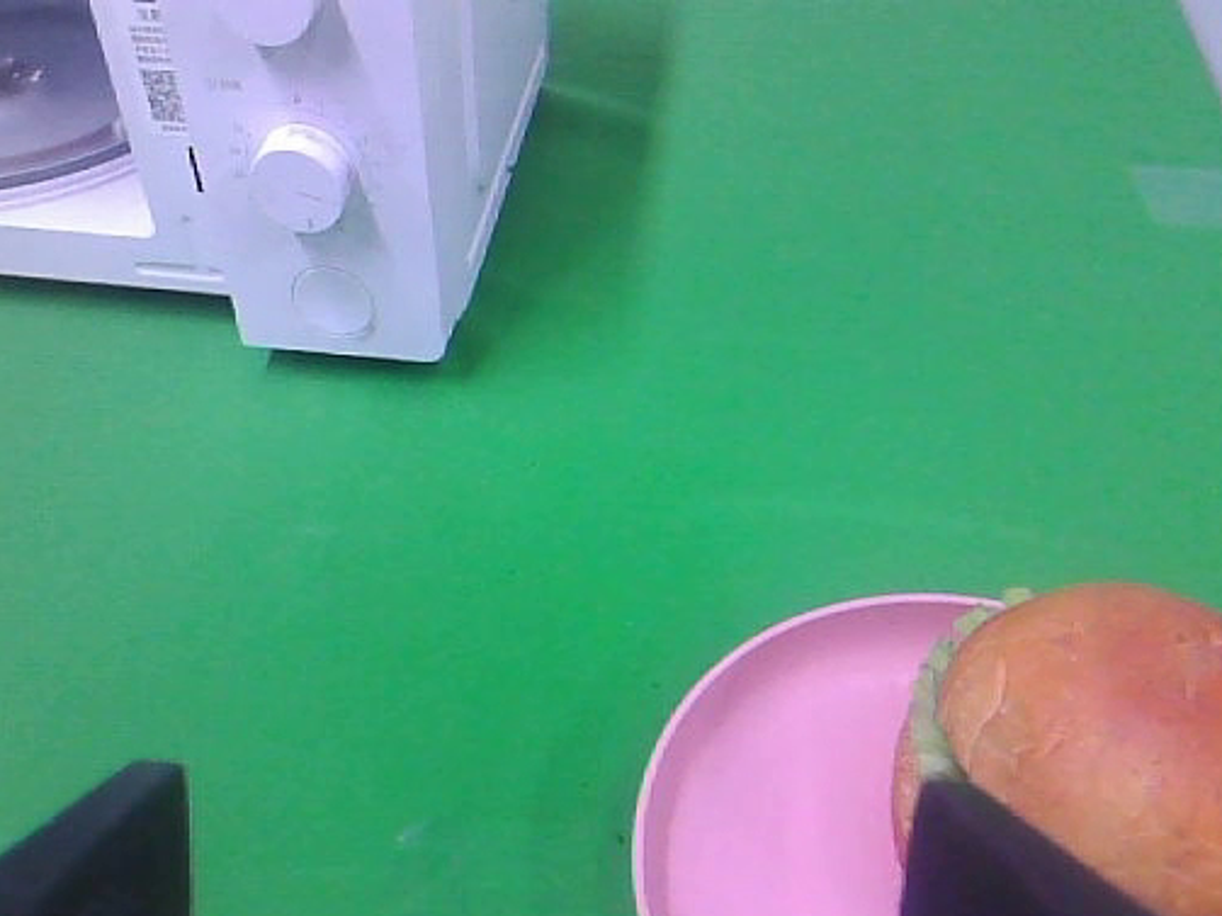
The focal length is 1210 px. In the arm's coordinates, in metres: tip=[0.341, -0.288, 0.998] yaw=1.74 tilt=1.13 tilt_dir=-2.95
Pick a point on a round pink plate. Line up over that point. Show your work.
Round pink plate: pixel (781, 827)
Going straight down, the gripper lands: below the picture
Error right in the picture: about 0.062 m
Error up in the picture: about 0.139 m
Picture right, in the arm's axes = (cos(yaw), sin(yaw)) = (cos(1.74), sin(1.74)) = (-0.168, 0.986)
Picture up, in the arm's axes = (-sin(yaw), cos(yaw)) = (-0.986, -0.168)
Move = error right * picture right + error up * picture up = 0.062 * (-0.168, 0.986) + 0.139 * (-0.986, -0.168) = (-0.147, 0.038) m
Goal = tip + move = (0.341, -0.288) + (-0.147, 0.038) = (0.194, -0.250) m
Length of the move = sqrt((-0.147)^2 + 0.038^2) = 0.152 m
Lined up before moving (within 0.02 m)? 0.152 >= 0.02, so no
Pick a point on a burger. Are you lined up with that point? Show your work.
Burger: pixel (1155, 742)
Going straight down, the gripper lands: below the picture
Error right in the picture: about 0.137 m
Error up in the picture: about 0.103 m
Picture right, in the arm's axes = (cos(yaw), sin(yaw)) = (cos(1.74), sin(1.74)) = (-0.168, 0.986)
Picture up, in the arm's axes = (-sin(yaw), cos(yaw)) = (-0.986, -0.168)
Move = error right * picture right + error up * picture up = 0.137 * (-0.168, 0.986) + 0.103 * (-0.986, -0.168) = (-0.125, 0.118) m
Goal = tip + move = (0.341, -0.288) + (-0.125, 0.118) = (0.216, -0.170) m
Length of the move = sqrt((-0.125)^2 + 0.118^2) = 0.172 m
Lined up (within 0.02 m)? 0.172 >= 0.02, so no
